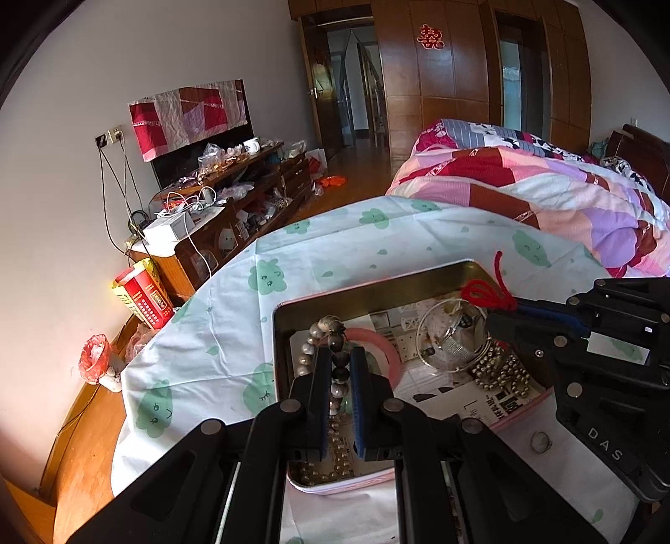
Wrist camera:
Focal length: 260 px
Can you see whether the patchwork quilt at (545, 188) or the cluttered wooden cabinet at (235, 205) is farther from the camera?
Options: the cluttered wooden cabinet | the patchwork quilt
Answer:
the cluttered wooden cabinet
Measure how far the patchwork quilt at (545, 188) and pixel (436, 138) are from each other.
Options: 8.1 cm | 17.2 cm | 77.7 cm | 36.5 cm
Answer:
77.7 cm
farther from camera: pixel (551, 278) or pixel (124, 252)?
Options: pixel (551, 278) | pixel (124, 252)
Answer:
pixel (124, 252)
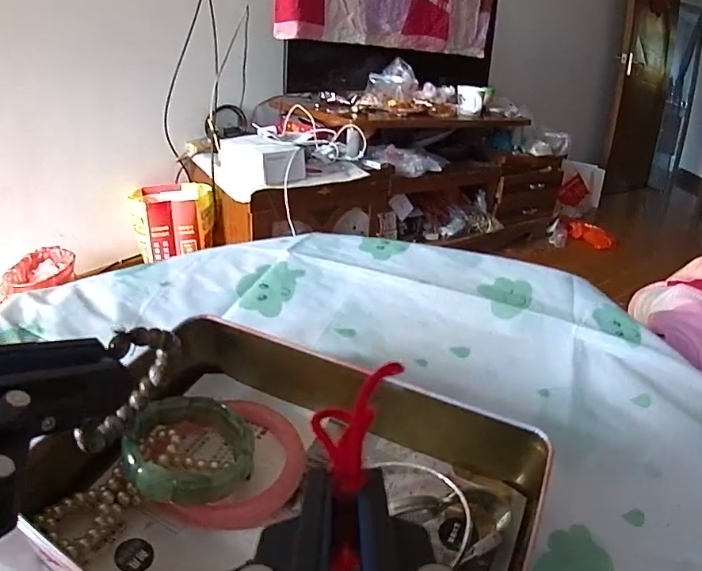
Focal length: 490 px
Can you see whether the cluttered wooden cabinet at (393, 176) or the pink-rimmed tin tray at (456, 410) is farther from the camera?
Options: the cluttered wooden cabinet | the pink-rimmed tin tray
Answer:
the cluttered wooden cabinet
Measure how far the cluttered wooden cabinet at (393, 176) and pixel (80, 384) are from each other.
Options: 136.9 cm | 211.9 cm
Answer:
136.9 cm
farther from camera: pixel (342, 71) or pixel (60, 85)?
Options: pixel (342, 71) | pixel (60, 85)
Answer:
pixel (342, 71)
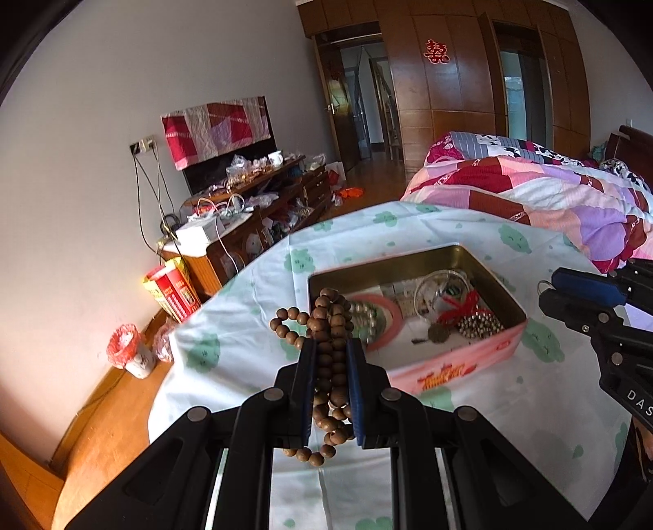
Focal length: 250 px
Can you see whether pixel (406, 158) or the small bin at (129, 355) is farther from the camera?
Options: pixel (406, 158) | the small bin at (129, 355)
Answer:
pixel (406, 158)
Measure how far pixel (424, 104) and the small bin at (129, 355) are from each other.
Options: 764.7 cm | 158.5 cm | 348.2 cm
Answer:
348.2 cm
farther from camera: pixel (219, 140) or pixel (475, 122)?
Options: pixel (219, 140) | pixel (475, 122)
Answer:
pixel (475, 122)
